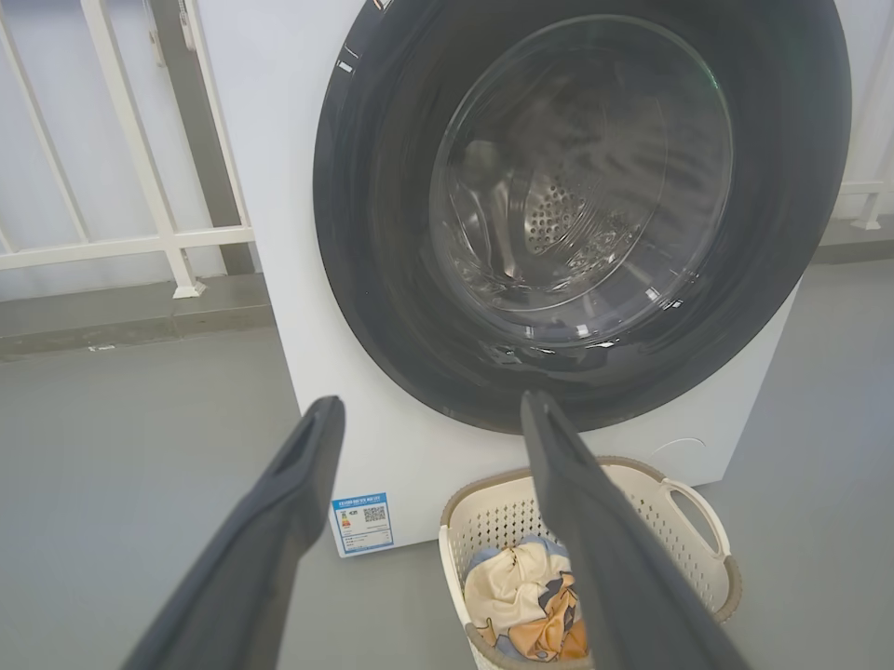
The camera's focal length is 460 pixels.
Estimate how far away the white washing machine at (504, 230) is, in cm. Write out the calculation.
Real size ≈ 52.4 cm
Edges: (266, 280), (844, 160)
Size in pixels = √((844 - 266)² + (280 - 160)²) = 590 px
Distance from the camera = focal length · real size / size in pixels = 460 · 52.4 / 590 = 40.9 cm
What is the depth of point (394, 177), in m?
0.37
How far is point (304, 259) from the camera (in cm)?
40.1
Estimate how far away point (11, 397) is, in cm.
94.5
